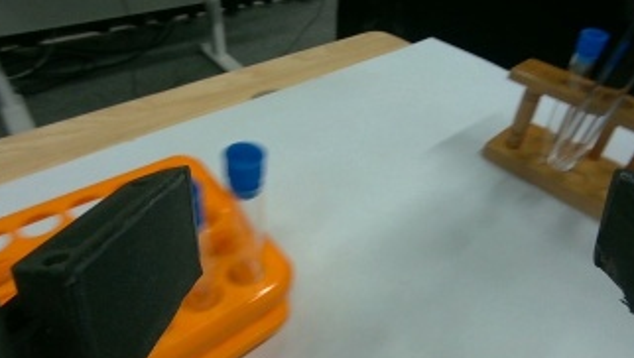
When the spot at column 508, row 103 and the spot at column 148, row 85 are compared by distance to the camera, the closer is the spot at column 508, row 103.
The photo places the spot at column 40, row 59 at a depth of 70.0 inches.
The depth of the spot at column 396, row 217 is 12.2 inches.
